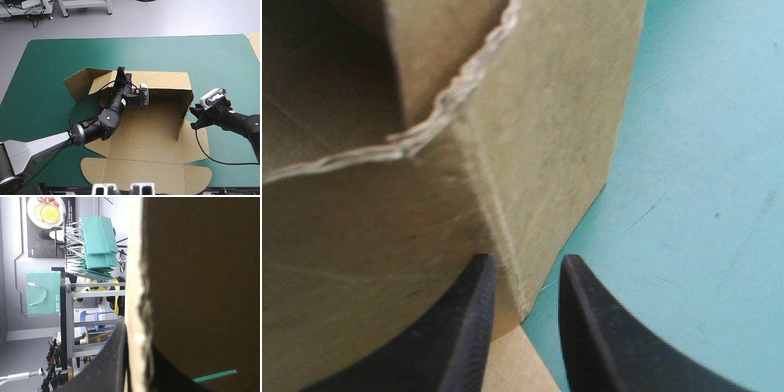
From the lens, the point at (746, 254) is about 24 centimetres away.
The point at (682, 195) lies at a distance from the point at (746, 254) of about 5 centimetres.
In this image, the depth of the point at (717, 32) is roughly 34 centimetres.
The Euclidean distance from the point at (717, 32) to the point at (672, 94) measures 8 centimetres.
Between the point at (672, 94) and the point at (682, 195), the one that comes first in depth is the point at (682, 195).
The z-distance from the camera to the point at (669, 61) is 32 centimetres.
